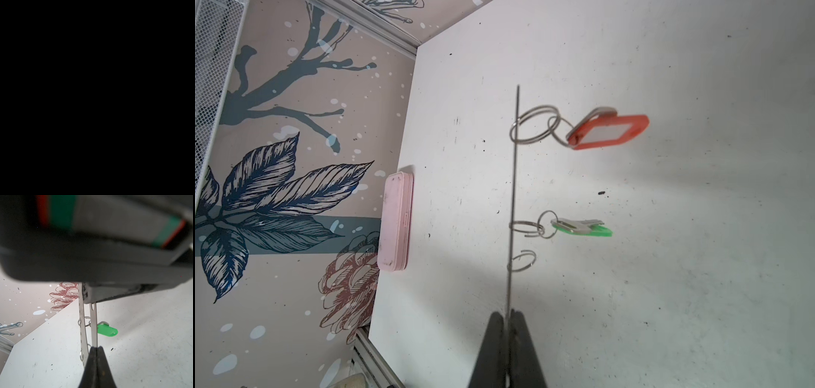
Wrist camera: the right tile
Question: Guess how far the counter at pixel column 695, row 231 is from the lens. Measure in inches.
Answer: approx. 8.8 inches

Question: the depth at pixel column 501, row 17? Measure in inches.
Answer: approx. 17.4 inches

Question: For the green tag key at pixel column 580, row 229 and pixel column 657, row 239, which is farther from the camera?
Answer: the green tag key at pixel column 580, row 229

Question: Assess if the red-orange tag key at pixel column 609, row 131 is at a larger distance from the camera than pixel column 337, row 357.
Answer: no

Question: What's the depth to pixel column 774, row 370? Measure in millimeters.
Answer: approx. 187 millimeters

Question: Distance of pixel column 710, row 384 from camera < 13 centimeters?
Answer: no

